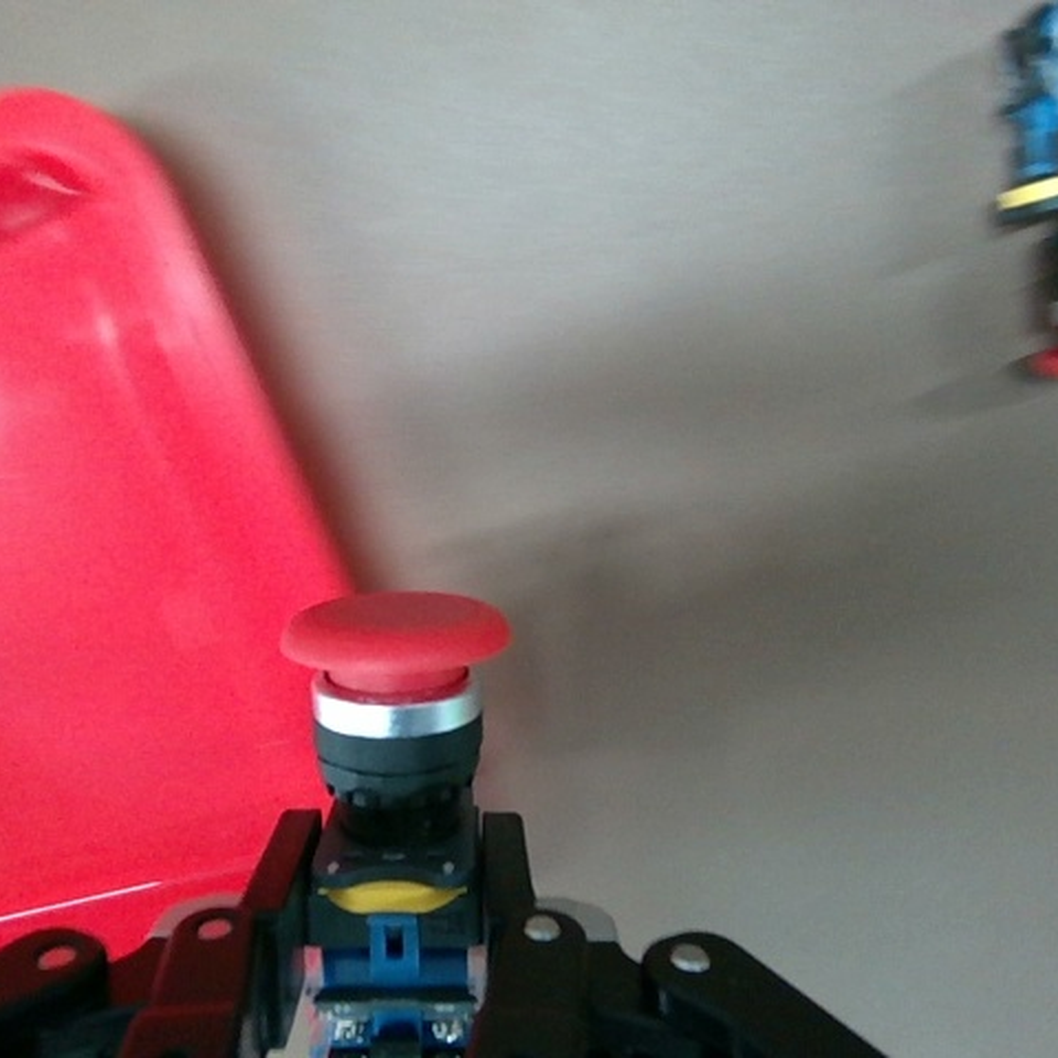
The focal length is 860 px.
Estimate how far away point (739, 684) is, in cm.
25.0
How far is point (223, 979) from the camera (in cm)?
10.3
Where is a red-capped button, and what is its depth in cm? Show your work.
Location: (380, 640)
Edge pixels: (283, 638), (505, 646)
Apparent span = √((505 − 283)² + (646 − 638)²) = 222 px
Physical span ≈ 3.6 cm
Depth = focal length × physical span ÷ apparent span = 860 × 3.6 ÷ 222 = 13.9 cm
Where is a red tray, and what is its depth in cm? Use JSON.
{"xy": [31, 530], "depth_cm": 27.2}
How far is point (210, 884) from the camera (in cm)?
30.9
